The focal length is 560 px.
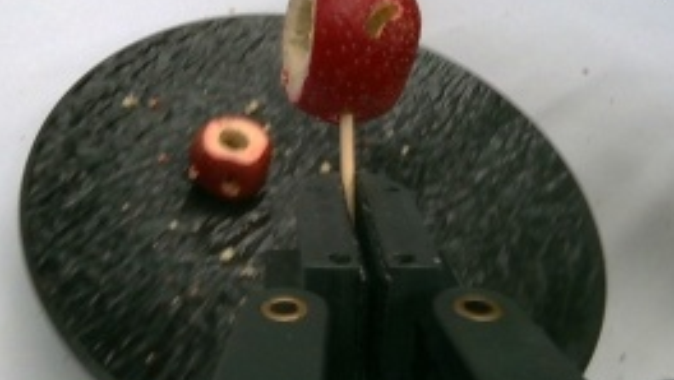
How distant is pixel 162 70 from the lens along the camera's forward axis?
0.23 m

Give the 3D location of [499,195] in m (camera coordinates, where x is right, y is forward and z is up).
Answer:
(0.065, 0.231, -0.002)

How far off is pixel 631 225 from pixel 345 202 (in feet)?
0.70

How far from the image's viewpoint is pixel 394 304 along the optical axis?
71mm

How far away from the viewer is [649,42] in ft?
1.24

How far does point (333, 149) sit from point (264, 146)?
4.2 centimetres

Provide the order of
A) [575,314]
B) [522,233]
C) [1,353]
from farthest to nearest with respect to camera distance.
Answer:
[522,233]
[575,314]
[1,353]

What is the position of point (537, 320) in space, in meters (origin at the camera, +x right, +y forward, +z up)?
(0.066, 0.189, -0.043)

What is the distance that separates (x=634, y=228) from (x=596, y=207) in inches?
0.69

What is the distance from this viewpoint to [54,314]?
14.6cm

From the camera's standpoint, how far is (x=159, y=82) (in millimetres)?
227

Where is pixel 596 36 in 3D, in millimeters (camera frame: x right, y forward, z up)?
(166, 370, 99)

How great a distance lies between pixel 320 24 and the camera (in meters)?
0.09

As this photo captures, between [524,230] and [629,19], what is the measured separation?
0.843ft

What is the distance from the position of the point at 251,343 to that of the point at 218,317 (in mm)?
114

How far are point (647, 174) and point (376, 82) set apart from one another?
9.61 inches

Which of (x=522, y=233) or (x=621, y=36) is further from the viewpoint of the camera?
(x=621, y=36)

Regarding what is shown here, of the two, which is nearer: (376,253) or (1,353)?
(376,253)

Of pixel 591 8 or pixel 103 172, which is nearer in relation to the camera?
pixel 103 172

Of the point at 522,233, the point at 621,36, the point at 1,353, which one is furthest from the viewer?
the point at 621,36

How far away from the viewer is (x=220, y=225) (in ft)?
0.64

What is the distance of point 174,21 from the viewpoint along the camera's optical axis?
0.28 m

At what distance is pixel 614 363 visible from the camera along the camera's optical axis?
8.11 inches
